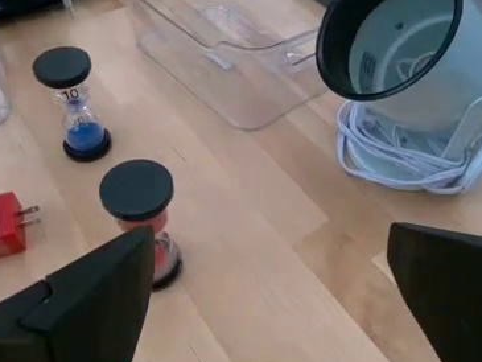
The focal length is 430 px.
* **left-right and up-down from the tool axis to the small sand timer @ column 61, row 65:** left by 6.1in, up by 0.6in
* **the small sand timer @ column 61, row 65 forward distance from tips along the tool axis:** 10.4in
